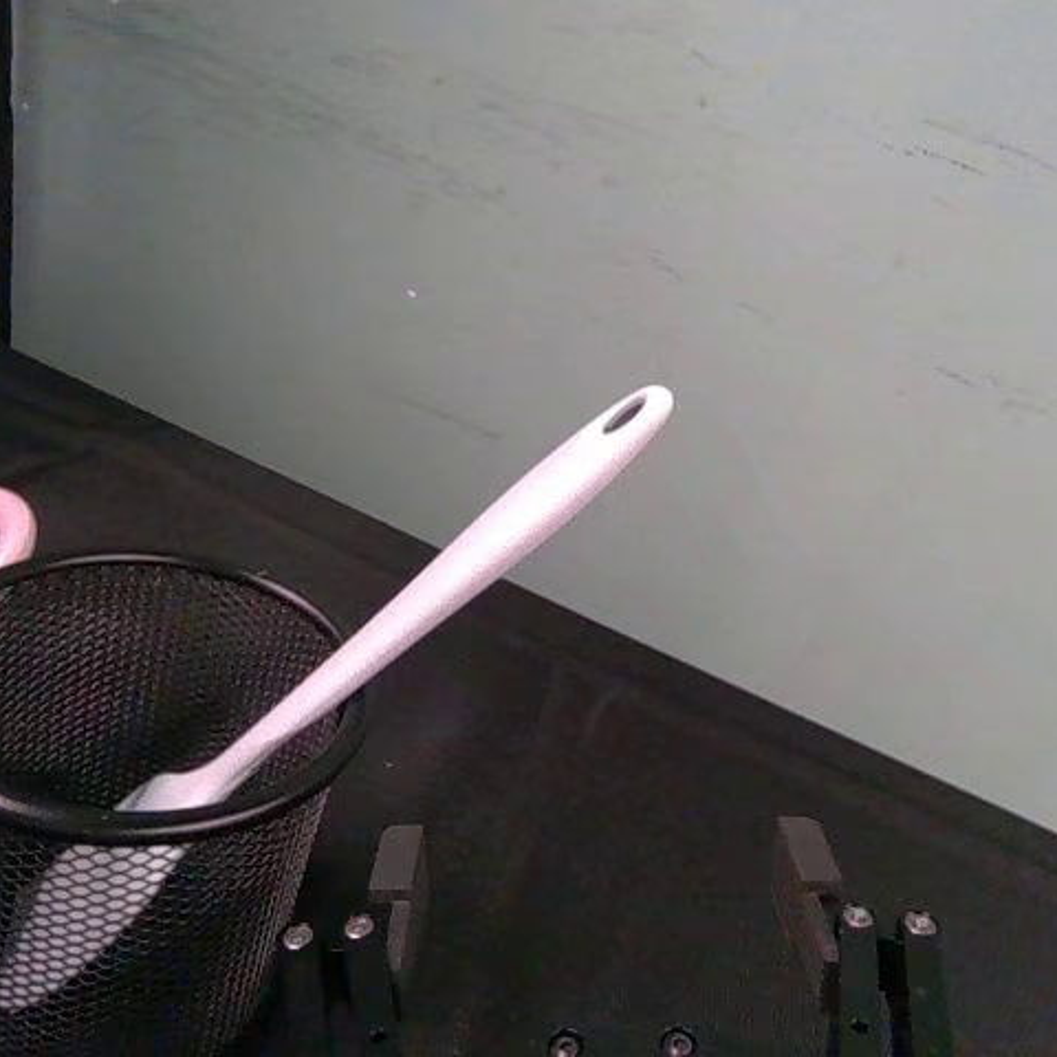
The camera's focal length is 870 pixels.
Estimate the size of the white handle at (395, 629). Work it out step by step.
True size: about 13.1 cm
Opposite edges: (223, 780), (668, 392)
Apparent size = sqrt((668 - 223)^2 + (780 - 392)^2) = 590 px
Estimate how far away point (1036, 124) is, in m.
0.564
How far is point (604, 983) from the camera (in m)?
0.270
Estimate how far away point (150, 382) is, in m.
0.859
